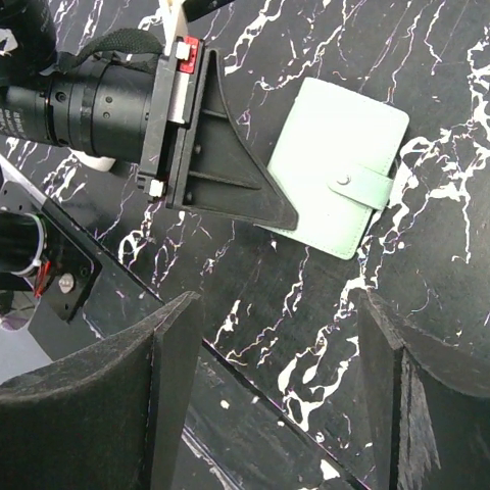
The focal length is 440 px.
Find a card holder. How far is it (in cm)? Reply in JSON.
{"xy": [343, 132], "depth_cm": 29.5}
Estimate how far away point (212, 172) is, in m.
0.282
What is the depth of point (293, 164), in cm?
30.0
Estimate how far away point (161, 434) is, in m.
0.101
